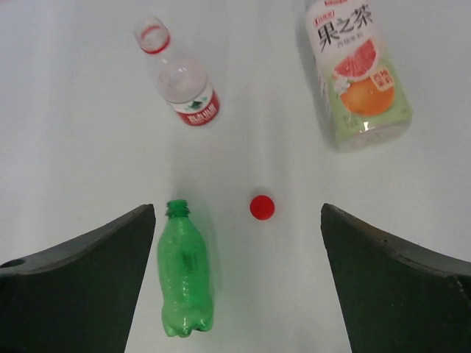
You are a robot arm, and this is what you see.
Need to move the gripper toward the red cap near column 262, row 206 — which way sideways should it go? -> Right
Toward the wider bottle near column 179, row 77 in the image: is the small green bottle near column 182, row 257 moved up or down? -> Up
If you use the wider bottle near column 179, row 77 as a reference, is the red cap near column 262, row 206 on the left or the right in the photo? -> Right
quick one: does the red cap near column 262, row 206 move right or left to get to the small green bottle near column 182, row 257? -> Left
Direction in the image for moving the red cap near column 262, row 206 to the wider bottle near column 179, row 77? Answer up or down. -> Up
